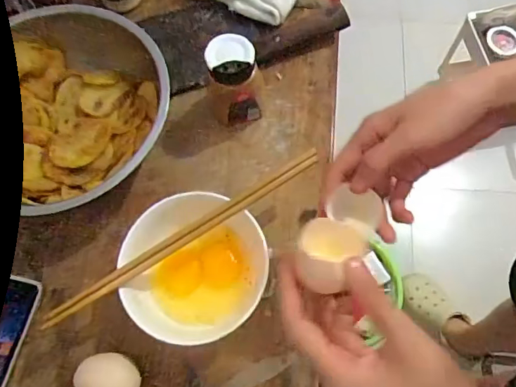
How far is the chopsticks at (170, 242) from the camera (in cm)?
40.2
